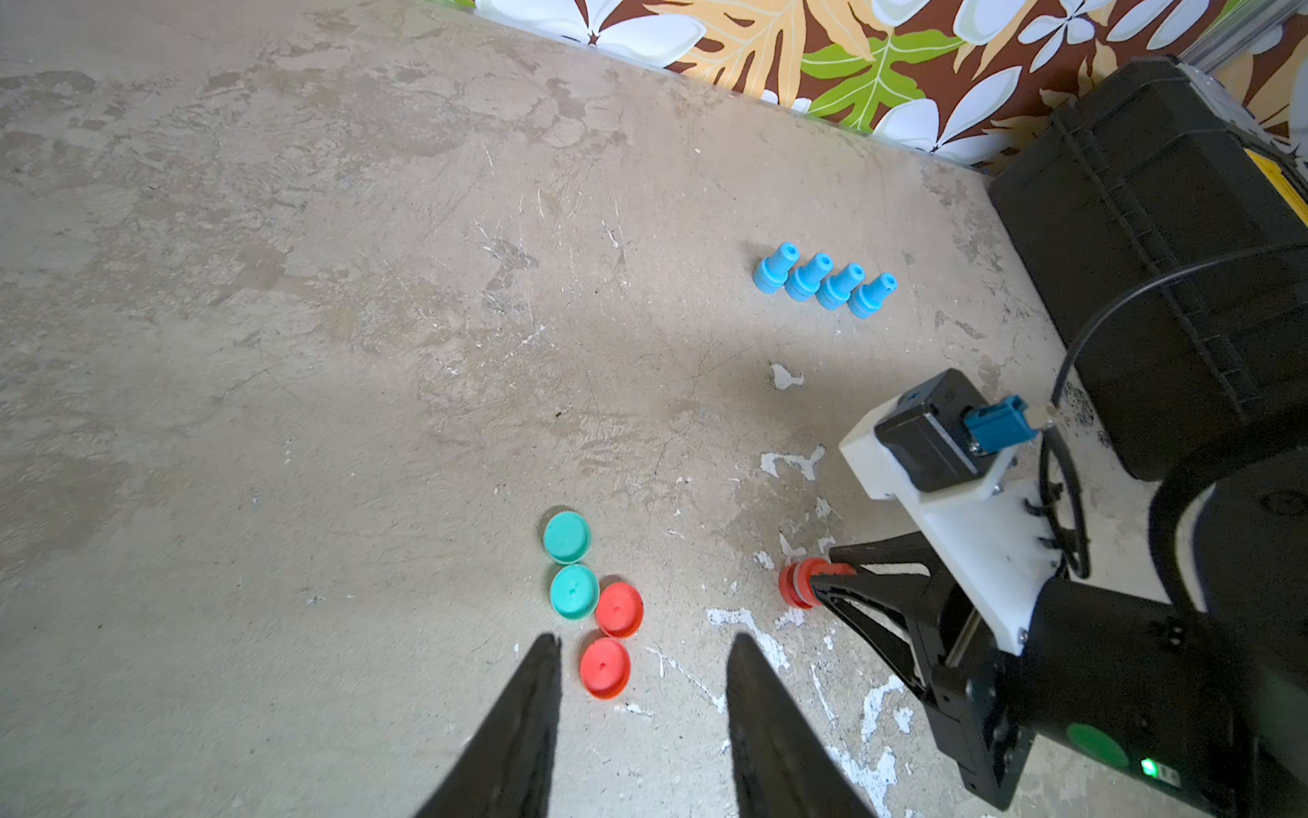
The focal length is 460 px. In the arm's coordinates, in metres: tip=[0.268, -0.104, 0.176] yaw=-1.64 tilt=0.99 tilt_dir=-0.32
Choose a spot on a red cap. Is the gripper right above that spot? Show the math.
Red cap: at (620, 615)
Going straight down, the gripper lands at: (535, 660)
Error right in the picture ≈ 0.043 m
Error up in the picture ≈ 0.021 m
Picture right, in the arm's axes = (cos(yaw), sin(yaw)) = (cos(-1.64), sin(-1.64)) = (-0.069, -0.998)
Picture up, in the arm's axes = (-sin(yaw), cos(yaw)) = (0.998, -0.069)
Move = error right × picture right + error up × picture up = 0.043 × (-0.069, -0.998) + 0.021 × (0.998, -0.069) = (0.018, -0.044) m
Target = tip + move = (0.268, -0.104) + (0.018, -0.044) = (0.286, -0.148) m
Length of the move = √(0.018² + (-0.044)²) = 0.048 m
Lined up (within 0.02 m)? 0.048 ≥ 0.02, so no
